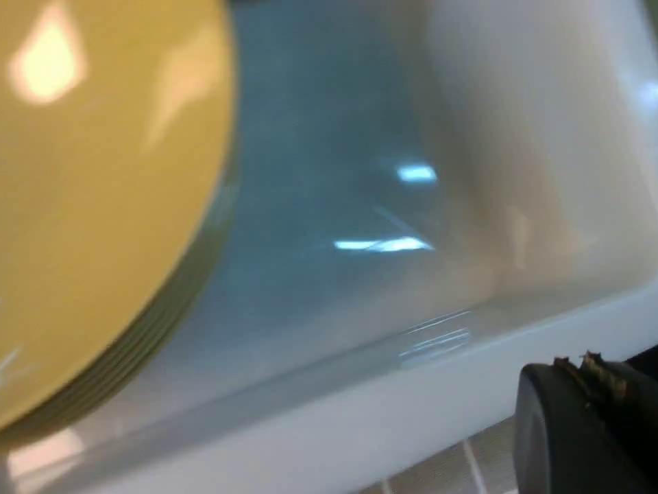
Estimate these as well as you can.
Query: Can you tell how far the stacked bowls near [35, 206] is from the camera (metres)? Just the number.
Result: 0.263
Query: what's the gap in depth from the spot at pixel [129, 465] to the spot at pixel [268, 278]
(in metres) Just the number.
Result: 0.149
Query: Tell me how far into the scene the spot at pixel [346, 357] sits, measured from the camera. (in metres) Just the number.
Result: 0.335
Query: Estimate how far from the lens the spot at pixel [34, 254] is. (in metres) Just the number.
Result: 0.255
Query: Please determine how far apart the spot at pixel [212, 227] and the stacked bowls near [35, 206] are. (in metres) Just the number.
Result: 0.083
